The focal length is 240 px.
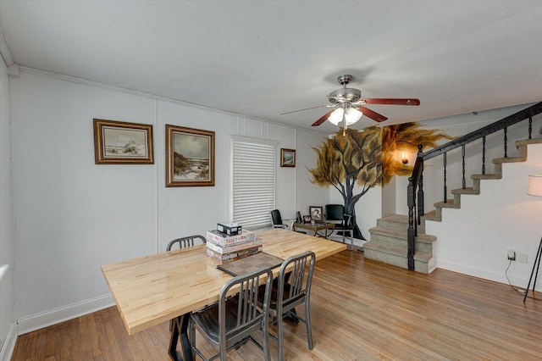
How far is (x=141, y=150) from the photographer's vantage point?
3029 millimetres

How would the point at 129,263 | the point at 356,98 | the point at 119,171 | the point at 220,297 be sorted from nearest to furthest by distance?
the point at 220,297, the point at 129,263, the point at 356,98, the point at 119,171

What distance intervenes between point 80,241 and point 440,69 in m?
4.08

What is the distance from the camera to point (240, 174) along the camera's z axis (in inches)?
163

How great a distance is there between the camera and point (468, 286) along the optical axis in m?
3.34

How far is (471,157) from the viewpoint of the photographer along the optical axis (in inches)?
173

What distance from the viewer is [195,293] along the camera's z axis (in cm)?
152

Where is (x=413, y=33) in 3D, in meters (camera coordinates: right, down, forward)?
(1.01, -1.04, 1.71)

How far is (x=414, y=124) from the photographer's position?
4.80 metres

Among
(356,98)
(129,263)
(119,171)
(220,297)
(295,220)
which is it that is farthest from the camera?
(295,220)

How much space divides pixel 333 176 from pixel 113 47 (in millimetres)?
4699

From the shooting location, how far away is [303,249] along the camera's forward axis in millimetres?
2395

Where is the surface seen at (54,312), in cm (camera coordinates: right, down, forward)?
(-223, 136, 249)

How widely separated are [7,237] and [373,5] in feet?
11.2

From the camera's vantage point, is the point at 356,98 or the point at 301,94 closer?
the point at 356,98

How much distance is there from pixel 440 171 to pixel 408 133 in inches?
38.1

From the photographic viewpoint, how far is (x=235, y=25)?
164 cm

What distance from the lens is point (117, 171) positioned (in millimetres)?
2873

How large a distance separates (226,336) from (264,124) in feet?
11.7

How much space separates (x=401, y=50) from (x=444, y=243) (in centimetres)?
339

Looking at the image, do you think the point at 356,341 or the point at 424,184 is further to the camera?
the point at 424,184

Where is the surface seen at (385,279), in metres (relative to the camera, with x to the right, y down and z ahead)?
(1.70, 1.47, 3.58)

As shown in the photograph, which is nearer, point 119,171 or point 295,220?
point 119,171
